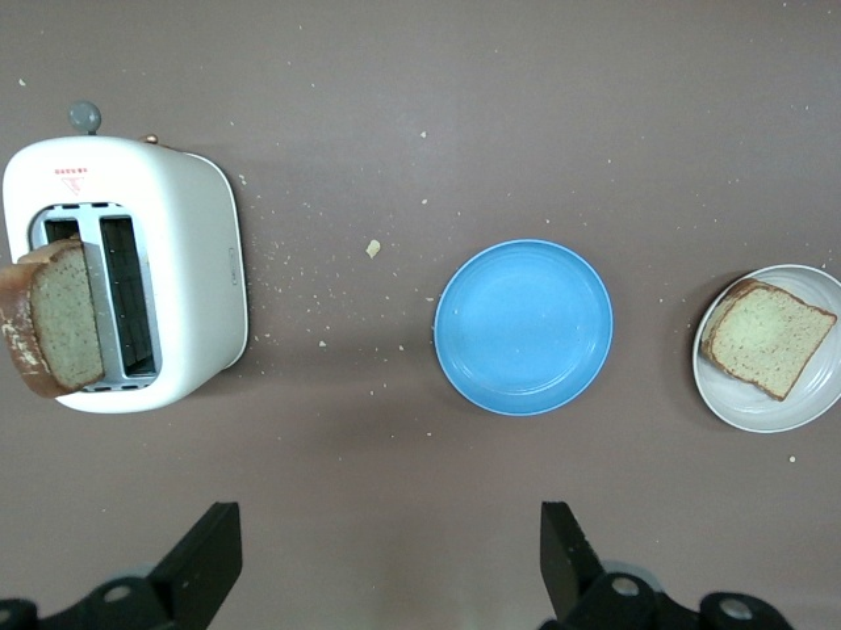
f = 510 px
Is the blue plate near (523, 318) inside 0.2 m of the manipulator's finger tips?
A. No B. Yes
A
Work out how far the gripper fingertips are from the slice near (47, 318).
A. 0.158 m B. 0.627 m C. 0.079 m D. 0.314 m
D
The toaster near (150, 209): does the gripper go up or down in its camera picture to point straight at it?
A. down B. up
B
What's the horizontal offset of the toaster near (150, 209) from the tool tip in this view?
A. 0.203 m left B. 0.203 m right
A
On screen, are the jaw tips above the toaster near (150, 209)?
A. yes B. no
B
